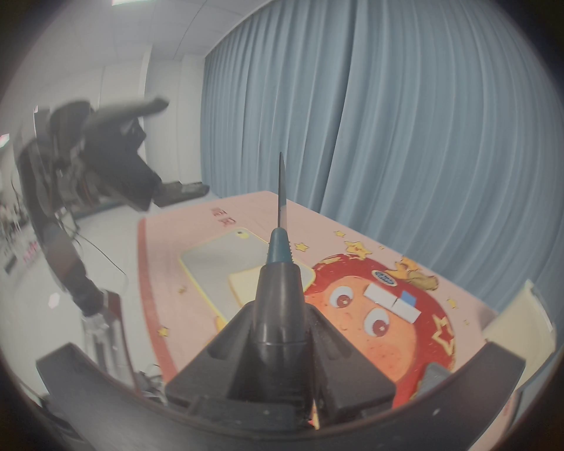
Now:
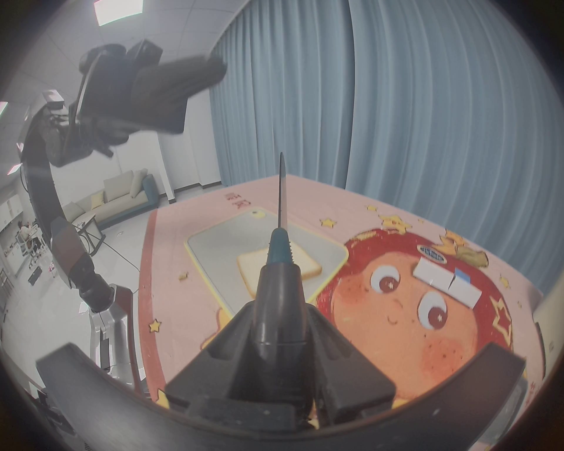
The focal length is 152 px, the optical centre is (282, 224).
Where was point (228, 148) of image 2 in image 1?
[213, 152]
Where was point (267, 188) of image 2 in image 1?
[249, 207]
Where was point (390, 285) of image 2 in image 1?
[345, 302]
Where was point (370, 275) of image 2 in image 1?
[330, 294]
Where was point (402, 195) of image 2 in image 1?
[372, 218]
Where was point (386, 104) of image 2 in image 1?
[367, 135]
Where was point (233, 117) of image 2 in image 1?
[221, 122]
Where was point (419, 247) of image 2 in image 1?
[374, 271]
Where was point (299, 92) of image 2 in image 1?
[288, 110]
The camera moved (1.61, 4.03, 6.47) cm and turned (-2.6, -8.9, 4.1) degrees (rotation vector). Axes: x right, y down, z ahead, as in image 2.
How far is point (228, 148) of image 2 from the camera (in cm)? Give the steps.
Match in image 1: (213, 152)
Lens distortion: too large to triangulate
Depth ≈ 224.8 cm
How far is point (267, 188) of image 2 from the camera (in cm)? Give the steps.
Match in image 1: (249, 207)
Lens distortion: small
With the camera's turn undone = (249, 207) rotated by (2.6, 8.9, -4.1) degrees = (272, 202)
Parallax in y = 202 − 188 = 14 px
Pixels from centre = 202 − 224 = -22 px
Depth = (focal length × move down − pixels from centre × move ahead) / parallax = (152 × 4.03 − (-22) × 6.47) / 14 = (612.56 − (-142.34)) / 14 = 754.9 / 14 = 53.9 cm
